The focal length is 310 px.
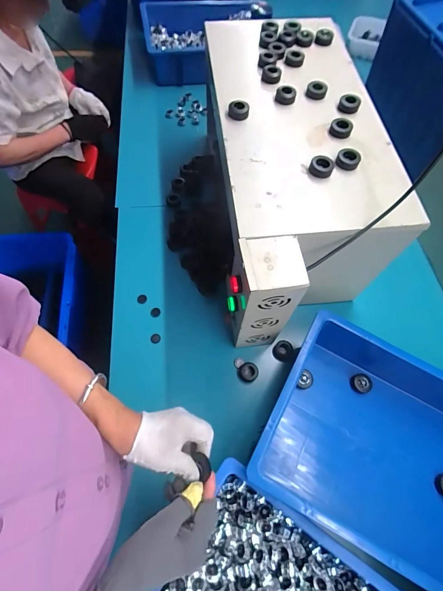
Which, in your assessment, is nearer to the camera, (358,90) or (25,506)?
(25,506)

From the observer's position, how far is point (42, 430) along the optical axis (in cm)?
26.3

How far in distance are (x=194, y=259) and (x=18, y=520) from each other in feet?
1.858

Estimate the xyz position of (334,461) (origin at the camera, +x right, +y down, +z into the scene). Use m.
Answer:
(0.201, 0.295, 0.559)

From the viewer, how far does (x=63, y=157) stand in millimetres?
998

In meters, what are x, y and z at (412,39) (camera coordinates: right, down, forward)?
(0.473, -0.633, 0.773)

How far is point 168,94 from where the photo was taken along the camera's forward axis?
1.006m

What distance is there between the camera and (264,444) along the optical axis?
466 millimetres

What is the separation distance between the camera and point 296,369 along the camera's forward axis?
53.5cm

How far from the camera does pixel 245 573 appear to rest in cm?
44.7

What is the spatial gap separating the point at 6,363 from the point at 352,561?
0.529 m

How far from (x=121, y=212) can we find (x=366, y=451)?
743 millimetres

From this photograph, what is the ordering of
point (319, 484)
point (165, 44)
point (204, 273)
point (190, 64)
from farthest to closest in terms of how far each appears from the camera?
point (165, 44) > point (190, 64) > point (204, 273) > point (319, 484)

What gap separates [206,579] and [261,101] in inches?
31.27

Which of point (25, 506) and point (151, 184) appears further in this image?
point (151, 184)

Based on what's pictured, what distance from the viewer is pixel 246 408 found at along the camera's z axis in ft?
2.100

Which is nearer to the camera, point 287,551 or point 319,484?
point 287,551

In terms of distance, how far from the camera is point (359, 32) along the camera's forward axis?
116.8 centimetres

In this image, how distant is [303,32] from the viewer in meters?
0.664

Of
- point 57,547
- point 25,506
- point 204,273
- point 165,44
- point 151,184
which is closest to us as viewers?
point 25,506

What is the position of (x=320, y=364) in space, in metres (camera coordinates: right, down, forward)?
(0.200, 0.139, 0.634)

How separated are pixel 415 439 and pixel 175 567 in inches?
18.65

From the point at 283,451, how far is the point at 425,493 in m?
0.250
